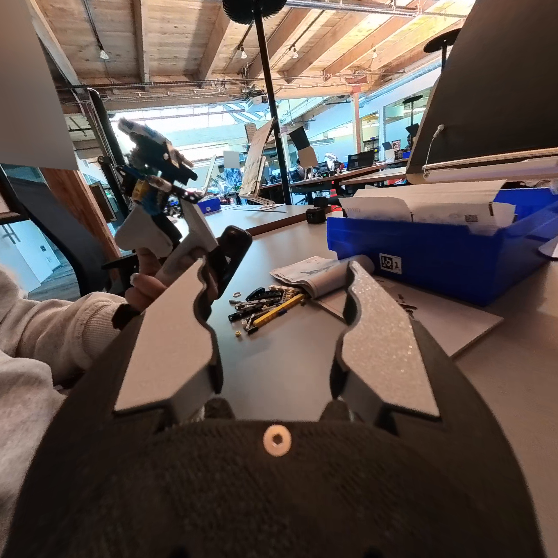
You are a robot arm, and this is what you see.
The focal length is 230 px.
1. The surface at (115, 535) is it farther from camera than the surface at (15, 294)?
no
2. Is it more than 600 millimetres from the camera to the surface at (435, 300)?
no
3. distance from the surface at (217, 55) to the surface at (409, 285)? (Unit: mm) Say it as you would aloud.
five thousand eight hundred eighty-nine millimetres
4. how far away is the surface at (217, 55) from the camera in this shot
(Unit: mm) Say it as you would aloud.
four thousand three hundred twenty-six millimetres
5. Estimate how far the surface at (115, 535) lies from the surface at (523, 44) in the physical scene. (Unit: mm) Say it as you would aloud.
six hundred fifty-seven millimetres
